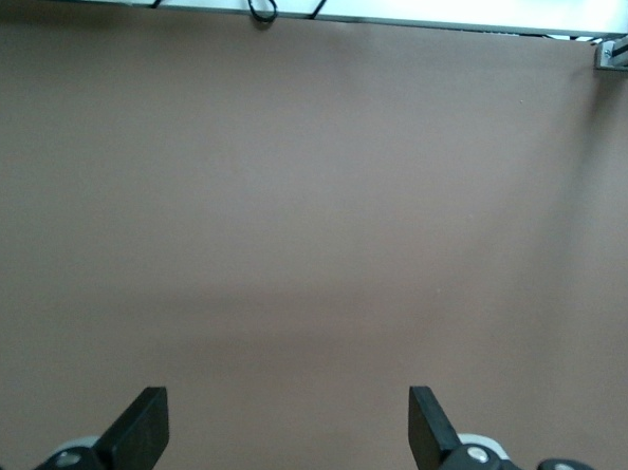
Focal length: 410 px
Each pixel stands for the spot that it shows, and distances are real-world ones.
Point (370, 240) and point (389, 135) sit about 161 millimetres from each other.
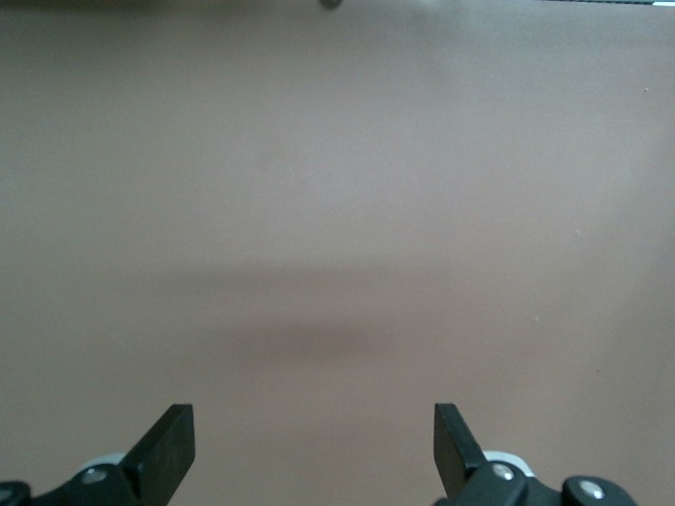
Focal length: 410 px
Point (54, 383) and point (353, 175) sit about 457 millimetres from each other.
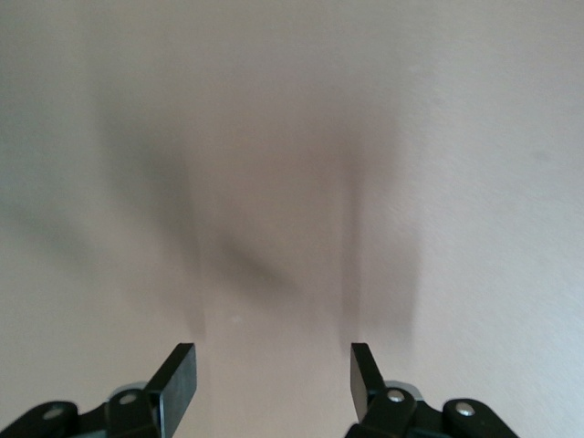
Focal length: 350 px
Point (382, 31) and point (256, 146) sit about 62 millimetres from each other.
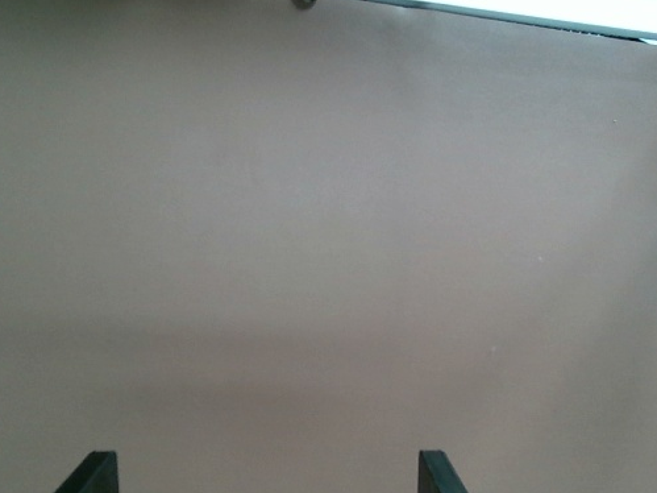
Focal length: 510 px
Point (142, 484) and point (5, 133) sit about 433 millimetres from each other.
